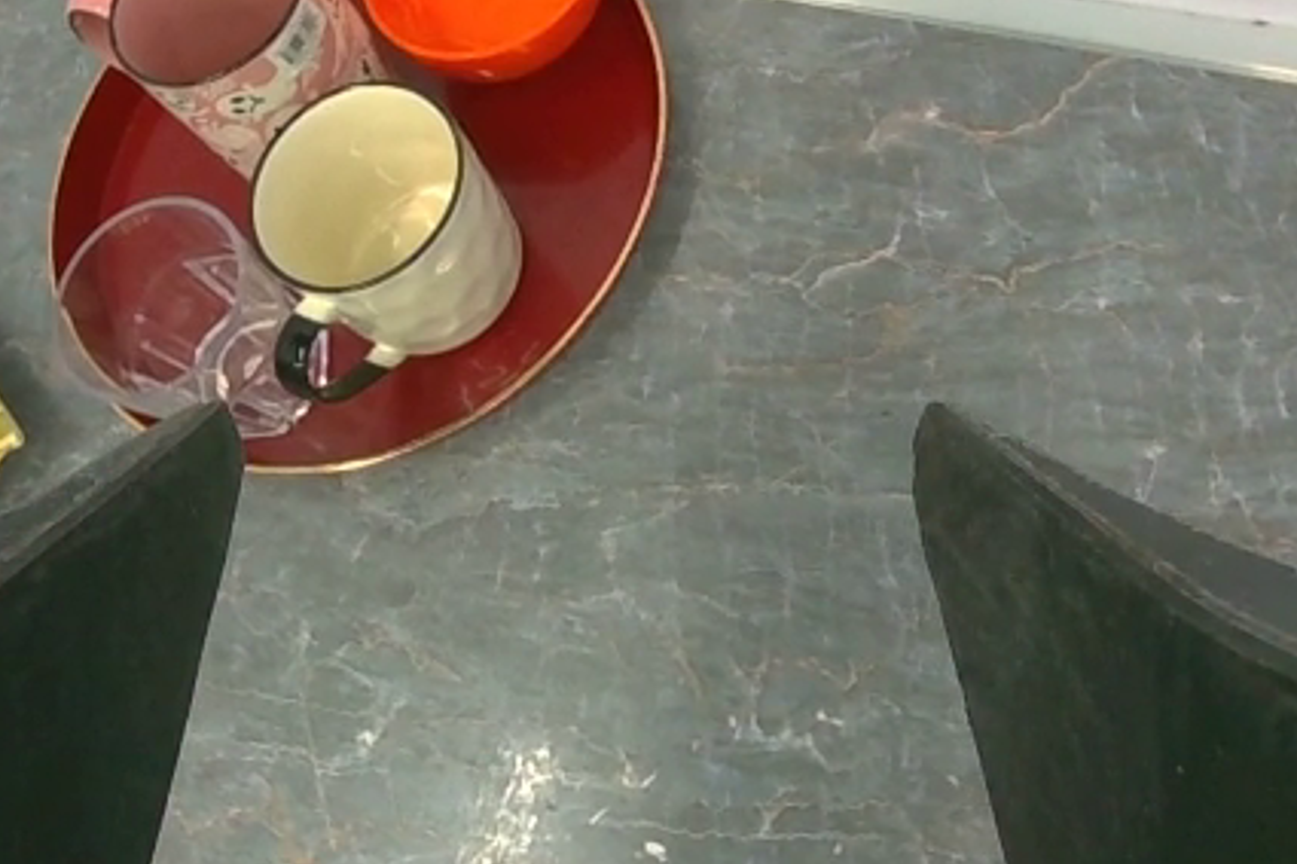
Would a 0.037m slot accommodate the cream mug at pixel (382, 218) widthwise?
no
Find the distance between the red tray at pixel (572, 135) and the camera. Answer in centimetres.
Approximately 53.4cm.
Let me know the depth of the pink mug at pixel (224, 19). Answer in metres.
It's roughly 0.460m from the lens.
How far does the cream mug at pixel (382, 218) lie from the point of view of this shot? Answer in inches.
Somewhere near 18.8in.
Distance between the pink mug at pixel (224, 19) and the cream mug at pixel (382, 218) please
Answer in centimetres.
Roughly 9.8cm in a straight line.
